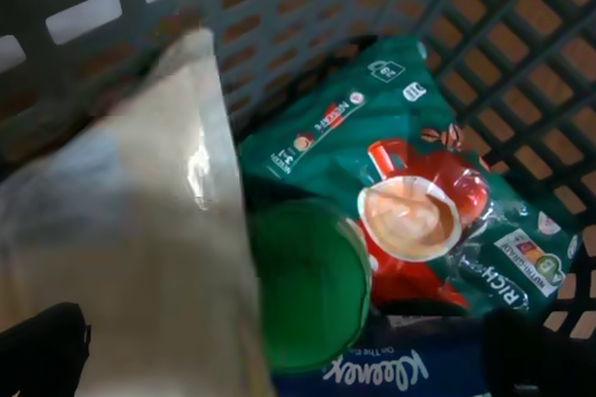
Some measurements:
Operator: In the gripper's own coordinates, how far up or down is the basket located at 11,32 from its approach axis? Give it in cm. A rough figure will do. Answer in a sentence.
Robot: Move the gripper 6 cm up.
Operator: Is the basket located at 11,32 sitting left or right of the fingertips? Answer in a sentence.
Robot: I'd say left.
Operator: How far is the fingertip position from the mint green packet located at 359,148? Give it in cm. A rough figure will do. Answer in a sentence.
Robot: Distance is 14 cm.
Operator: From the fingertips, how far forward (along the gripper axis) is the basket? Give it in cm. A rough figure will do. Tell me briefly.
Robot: Looks like 6 cm.
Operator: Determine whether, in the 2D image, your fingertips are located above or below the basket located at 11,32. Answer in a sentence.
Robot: The fingertips appear below the basket located at 11,32 in the 2D image.
